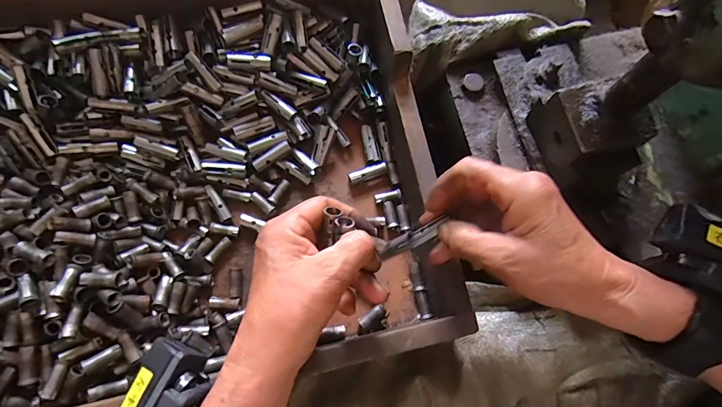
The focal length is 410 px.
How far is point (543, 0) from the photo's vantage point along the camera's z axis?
399 mm

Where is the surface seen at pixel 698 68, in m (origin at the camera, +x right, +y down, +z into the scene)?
(0.163, -0.065, 0.198)

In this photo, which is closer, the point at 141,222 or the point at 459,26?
the point at 141,222

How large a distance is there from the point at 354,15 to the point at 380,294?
0.26m

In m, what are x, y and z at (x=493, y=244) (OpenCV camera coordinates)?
(0.081, 0.025, 0.250)

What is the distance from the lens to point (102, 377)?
0.29 meters

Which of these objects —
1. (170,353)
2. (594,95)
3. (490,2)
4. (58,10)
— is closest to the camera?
(170,353)

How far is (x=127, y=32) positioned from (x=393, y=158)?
24.8cm

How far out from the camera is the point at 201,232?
13.91 inches

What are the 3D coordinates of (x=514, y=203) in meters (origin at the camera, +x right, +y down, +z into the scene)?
(0.092, 0.000, 0.244)

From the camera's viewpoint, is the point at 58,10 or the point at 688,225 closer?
the point at 688,225

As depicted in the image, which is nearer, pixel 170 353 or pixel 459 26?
pixel 170 353

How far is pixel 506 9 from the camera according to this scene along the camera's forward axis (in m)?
0.41

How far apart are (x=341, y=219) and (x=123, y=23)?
10.43 inches

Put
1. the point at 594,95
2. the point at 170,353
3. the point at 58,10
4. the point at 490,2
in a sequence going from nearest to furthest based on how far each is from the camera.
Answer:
the point at 170,353 < the point at 594,95 < the point at 58,10 < the point at 490,2

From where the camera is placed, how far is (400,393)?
0.34 m

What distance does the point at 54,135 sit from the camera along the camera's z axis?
13.45 inches

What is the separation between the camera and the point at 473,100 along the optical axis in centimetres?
38.5

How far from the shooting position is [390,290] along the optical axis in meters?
0.36

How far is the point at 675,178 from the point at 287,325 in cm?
35.7

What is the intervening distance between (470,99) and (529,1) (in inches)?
4.69

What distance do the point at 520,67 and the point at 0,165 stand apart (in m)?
0.45

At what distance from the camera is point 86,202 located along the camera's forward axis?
317mm
